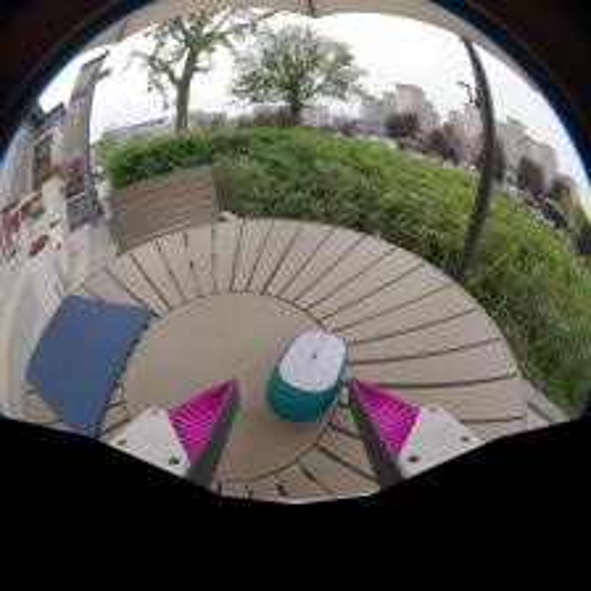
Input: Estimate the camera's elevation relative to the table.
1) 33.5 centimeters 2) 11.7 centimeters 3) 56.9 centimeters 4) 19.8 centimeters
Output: 4
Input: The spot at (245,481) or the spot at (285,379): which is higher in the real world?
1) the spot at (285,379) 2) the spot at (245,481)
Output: 1
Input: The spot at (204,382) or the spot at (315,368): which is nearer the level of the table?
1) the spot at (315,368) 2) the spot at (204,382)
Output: 2
